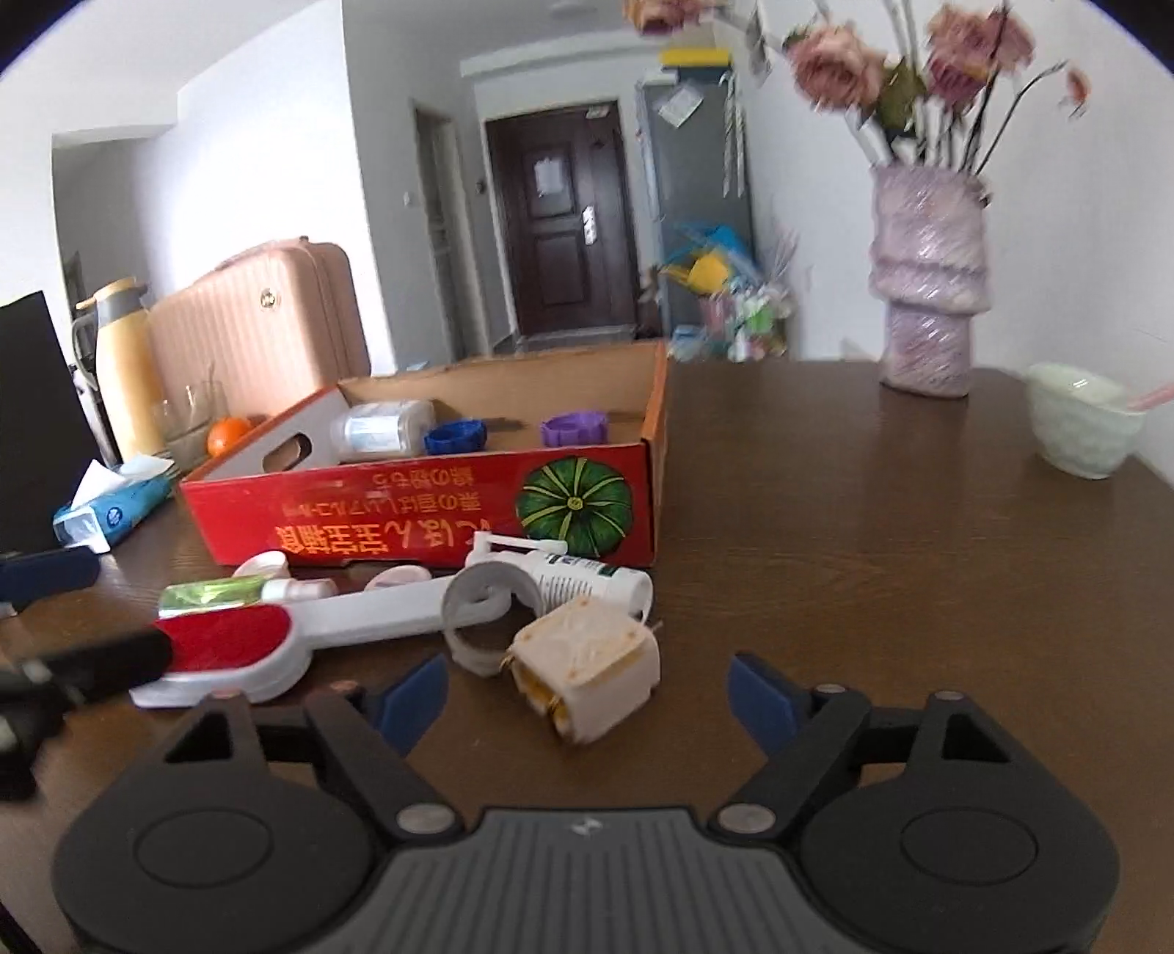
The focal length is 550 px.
A grasp on the plug requires a jaw opening of about 5.4 cm.
The vector from the brush at (x=293, y=635) to the box at (x=417, y=522) has a length of 9.4 cm.
Of the caps and the brush, the one nearer the lens is the brush.
The direct distance between the caps at (x=454, y=439) and the green foil tube at (x=212, y=593) works out to 23.5 cm.
The distance separating the plug at (x=587, y=672) and the bench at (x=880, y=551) is roughly 18.6 cm.
